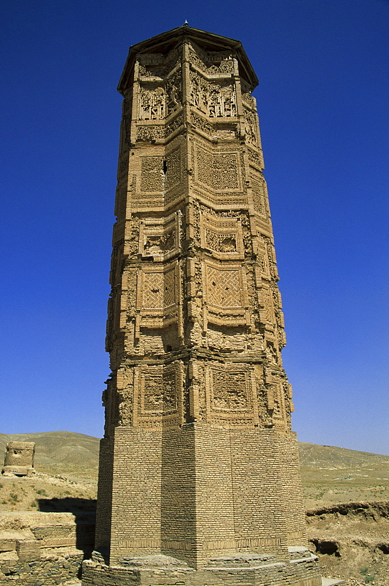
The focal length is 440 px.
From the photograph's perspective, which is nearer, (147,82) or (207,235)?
(207,235)

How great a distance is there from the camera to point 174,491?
1098cm

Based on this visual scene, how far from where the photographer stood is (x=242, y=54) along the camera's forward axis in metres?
17.9

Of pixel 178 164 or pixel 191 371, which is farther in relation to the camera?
pixel 178 164

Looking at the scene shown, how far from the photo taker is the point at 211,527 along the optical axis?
10555 millimetres

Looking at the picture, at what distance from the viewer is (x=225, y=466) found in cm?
1140

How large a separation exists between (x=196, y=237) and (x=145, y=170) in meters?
3.65

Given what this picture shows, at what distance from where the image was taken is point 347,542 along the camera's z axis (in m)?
14.8

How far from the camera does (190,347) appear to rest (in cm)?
1238

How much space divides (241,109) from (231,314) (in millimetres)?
8151

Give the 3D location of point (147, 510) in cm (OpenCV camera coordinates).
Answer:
(-121, 555, 1116)

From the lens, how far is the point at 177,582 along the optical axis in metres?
9.93

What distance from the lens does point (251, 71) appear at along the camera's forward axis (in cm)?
1858

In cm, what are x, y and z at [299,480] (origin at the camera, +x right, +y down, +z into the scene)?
(311, 555, 1289)

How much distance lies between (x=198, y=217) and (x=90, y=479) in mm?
21237

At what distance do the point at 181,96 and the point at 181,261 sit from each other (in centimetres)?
663

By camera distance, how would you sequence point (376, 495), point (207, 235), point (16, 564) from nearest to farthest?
point (16, 564) → point (207, 235) → point (376, 495)

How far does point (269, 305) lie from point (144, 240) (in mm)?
4690

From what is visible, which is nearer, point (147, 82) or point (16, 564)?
point (16, 564)

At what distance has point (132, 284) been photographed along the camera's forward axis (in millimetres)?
14172

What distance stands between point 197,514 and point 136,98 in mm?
14374

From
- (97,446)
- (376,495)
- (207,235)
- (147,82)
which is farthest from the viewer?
(97,446)

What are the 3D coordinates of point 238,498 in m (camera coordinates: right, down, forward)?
(1.14, 5.27, 11.20)
